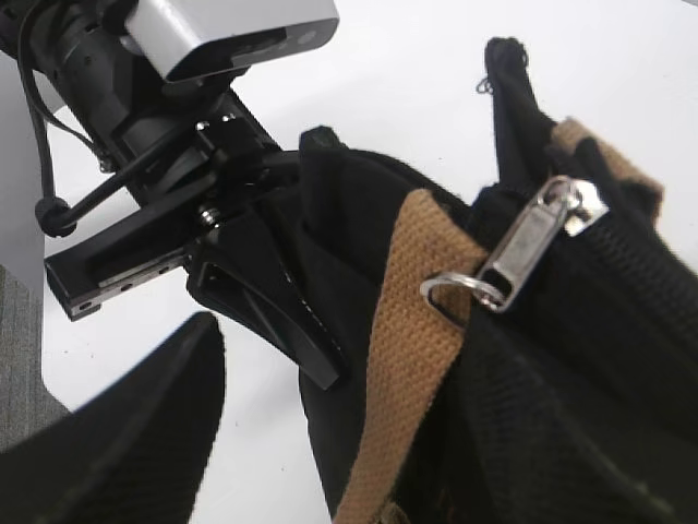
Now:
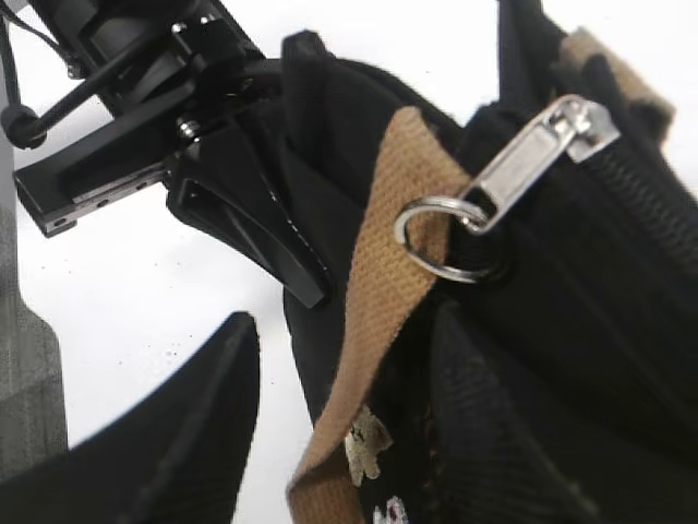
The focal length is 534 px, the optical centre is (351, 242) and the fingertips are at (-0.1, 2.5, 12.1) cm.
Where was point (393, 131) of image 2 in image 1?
[406, 211]
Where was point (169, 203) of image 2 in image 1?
[189, 286]
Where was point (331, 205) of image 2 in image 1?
[344, 284]
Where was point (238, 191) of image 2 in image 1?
[254, 273]
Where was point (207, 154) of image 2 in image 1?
[226, 239]
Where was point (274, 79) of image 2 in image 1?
[290, 168]
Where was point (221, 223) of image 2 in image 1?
[238, 305]
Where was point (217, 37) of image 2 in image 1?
[237, 133]
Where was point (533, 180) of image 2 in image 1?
[540, 256]
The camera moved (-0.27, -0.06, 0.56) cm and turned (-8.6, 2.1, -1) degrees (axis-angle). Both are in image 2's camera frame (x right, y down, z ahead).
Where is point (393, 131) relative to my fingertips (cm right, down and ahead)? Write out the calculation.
In image 1: (406, 211)
Lens distortion: small, but the parallax is too slight for a reliable depth
Depth: about 14.6 cm
Right of the camera = (x - centre x) * depth / focal length = (393 - 351) * 14.6 / 534 = 1.1 cm
Down from the camera = (y - centre y) * depth / focal length = (131 - 242) * 14.6 / 534 = -3.0 cm
Offset = (right, down, depth) - fingertips = (1.1, -3.0, 14.6) - (-0.1, 2.5, 12.1) = (1.2, -5.5, 2.5) cm
Is that point where the fingertips would close? no
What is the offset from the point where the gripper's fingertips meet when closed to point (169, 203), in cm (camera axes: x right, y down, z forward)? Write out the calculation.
In image 1: (189, 286)
Lens distortion: small
With the camera's turn undone = (189, 286) rotated by (8.6, -2.1, 1) degrees = (167, 203)
Disparity in x = 167 - 169 = -2 px, too small to triangulate
Depth: about 22.9 cm
Right of the camera = (x - centre x) * depth / focal length = (169 - 351) * 22.9 / 534 = -7.8 cm
Down from the camera = (y - centre y) * depth / focal length = (203 - 242) * 22.9 / 534 = -1.7 cm
Offset = (right, down, depth) - fingertips = (-7.8, -1.7, 22.9) - (-0.1, 2.5, 12.1) = (-7.7, -4.2, 10.8) cm
Is that point where the fingertips would close? no
